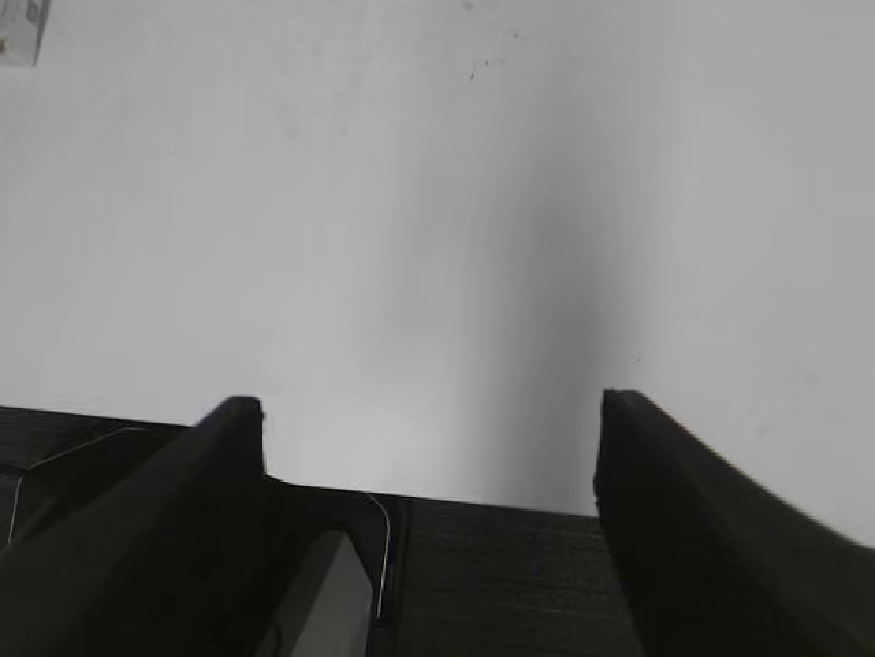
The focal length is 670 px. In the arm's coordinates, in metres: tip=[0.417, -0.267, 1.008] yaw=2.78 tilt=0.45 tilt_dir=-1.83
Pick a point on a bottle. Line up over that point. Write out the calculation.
Bottle: at (21, 33)
Going straight down, the gripper lands at: (448, 362)
Offset right in the image ≈ -0.216 m
Offset up in the image ≈ 0.170 m
Image right, in the arm's axes = (cos(yaw), sin(yaw)) = (cos(2.78), sin(2.78)) = (-0.935, 0.354)
Image up, in the arm's axes = (-sin(yaw), cos(yaw)) = (-0.354, -0.935)
Move = offset right × image right + offset up × image up = -0.216 × (-0.935, 0.354) + 0.170 × (-0.354, -0.935) = (0.142, -0.235) m
New position = tip + move = (0.417, -0.267) + (0.142, -0.235) = (0.559, -0.502) m
Length of the move = √(0.142² + (-0.235)²) = 0.275 m
Lined up before moving (within 0.02 m)? 0.275 ≥ 0.02, so no
